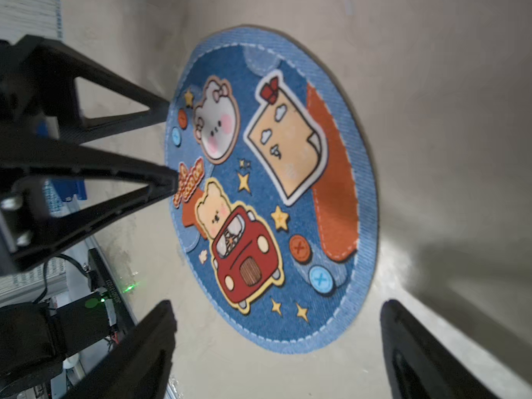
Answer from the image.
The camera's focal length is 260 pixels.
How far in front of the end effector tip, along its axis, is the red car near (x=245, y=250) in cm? 7.0 cm
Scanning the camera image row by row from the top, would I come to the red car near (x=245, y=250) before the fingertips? Yes
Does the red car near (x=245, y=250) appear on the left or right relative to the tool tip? Left
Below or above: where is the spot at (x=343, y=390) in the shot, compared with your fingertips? Below
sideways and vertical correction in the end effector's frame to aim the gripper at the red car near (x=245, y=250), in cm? 2.3 cm left, 3.4 cm down
